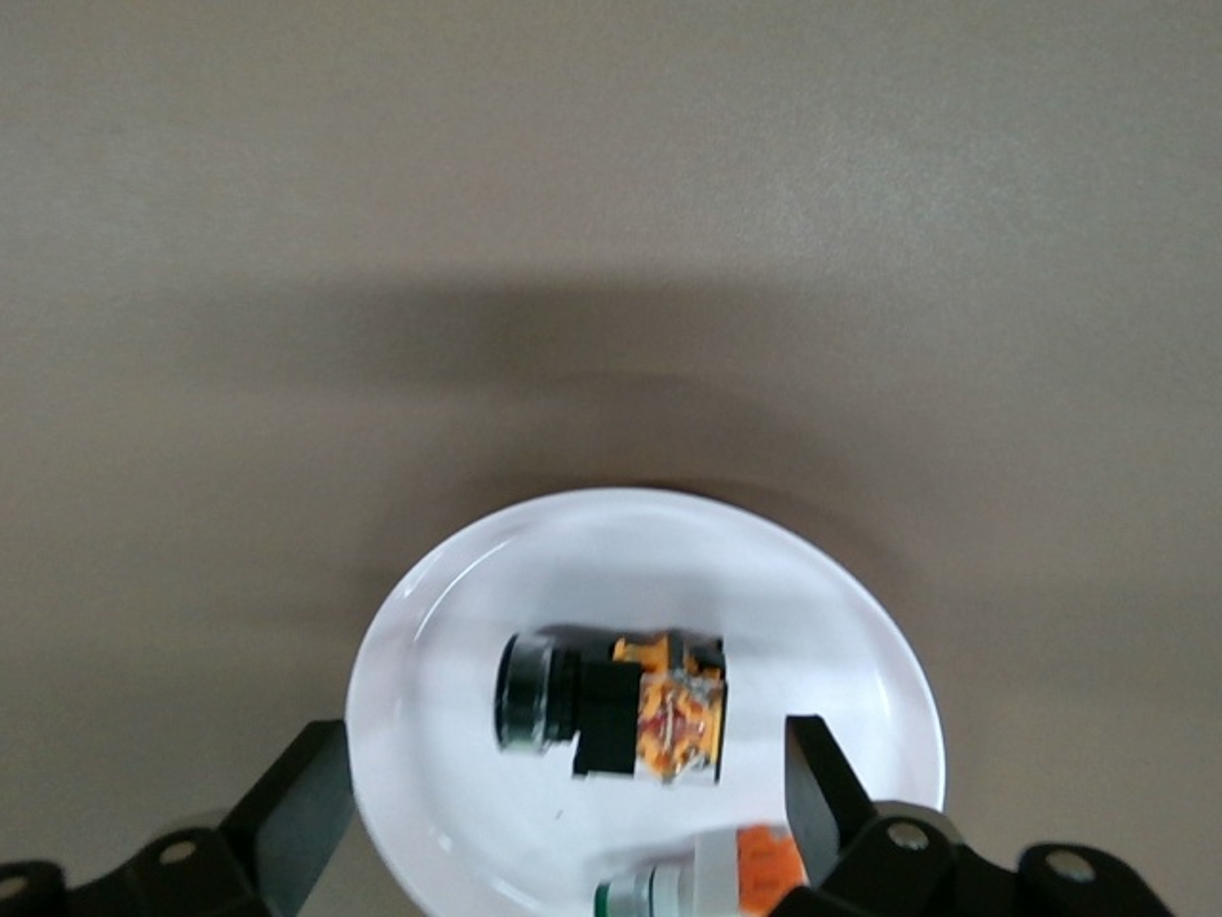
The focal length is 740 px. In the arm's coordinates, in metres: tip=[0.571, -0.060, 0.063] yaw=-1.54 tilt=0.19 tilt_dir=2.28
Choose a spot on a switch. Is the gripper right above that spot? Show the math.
Switch: pixel (613, 705)
Spot straight below the gripper: (612, 596)
Error right in the image ≈ 0.003 m
Error up in the image ≈ -0.025 m
Image right, in the arm's axes = (cos(yaw), sin(yaw)) = (cos(-1.54), sin(-1.54)) = (0.031, -1.000)
Image up, in the arm's axes = (-sin(yaw), cos(yaw)) = (1.000, 0.031)
Move = error right · image right + error up · image up = 0.003 · (0.031, -1.000) + (-0.025) · (1.000, 0.031) = (-0.025, -0.004) m
Goal = tip + move = (0.571, -0.060) + (-0.025, -0.004) = (0.546, -0.064) m
Length of the move = √((-0.025)² + (-0.004)²) = 0.025 m
Lined up (within 0.02 m)? 0.025 ≥ 0.02, so no
